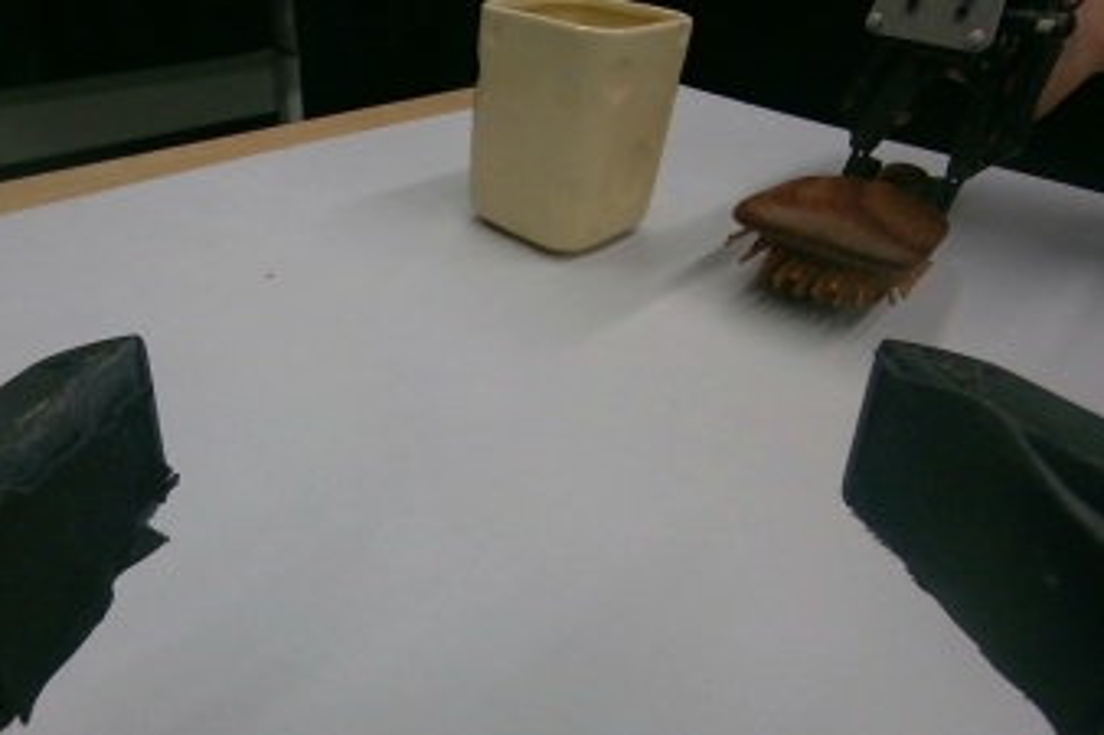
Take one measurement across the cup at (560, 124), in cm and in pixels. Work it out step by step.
Physical span: about 9.5 cm
Edge pixels: (475, 118), (664, 132)
Span in pixels = sqrt((664 - 475)^2 + (132 - 118)^2) = 190 px
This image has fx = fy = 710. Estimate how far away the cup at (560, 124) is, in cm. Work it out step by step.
Depth = focal length * physical span / span in pixels = 710 * 9.5 / 190 = 35.5 cm
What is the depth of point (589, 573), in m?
0.211
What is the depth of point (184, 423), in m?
0.253
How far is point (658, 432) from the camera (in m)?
0.264
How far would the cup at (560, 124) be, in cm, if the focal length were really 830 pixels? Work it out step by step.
Depth = focal length * physical span / span in pixels = 830 * 9.5 / 190 = 41.5 cm
